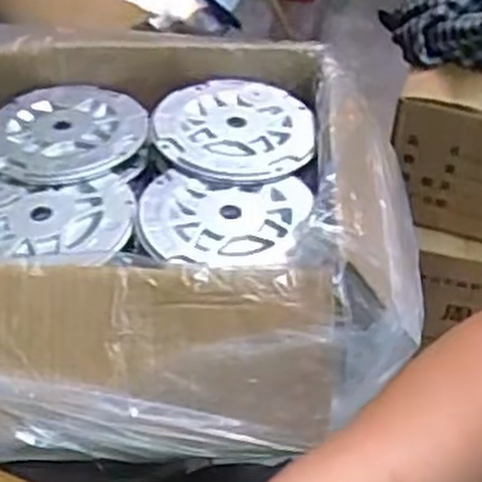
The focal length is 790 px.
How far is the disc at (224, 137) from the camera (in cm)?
65.7
